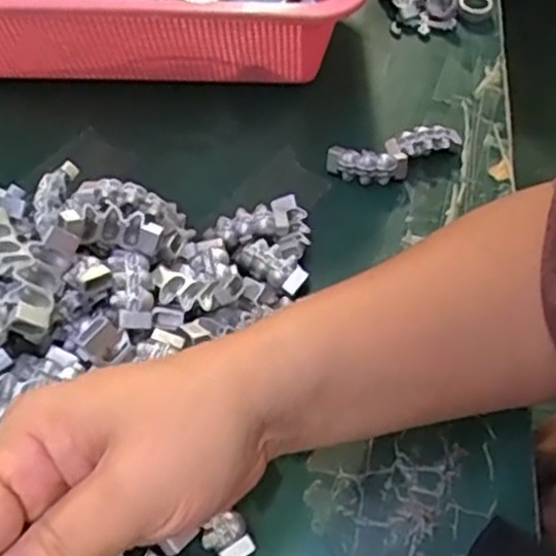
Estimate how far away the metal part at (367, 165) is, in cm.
43.3
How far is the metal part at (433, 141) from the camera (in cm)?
45.0
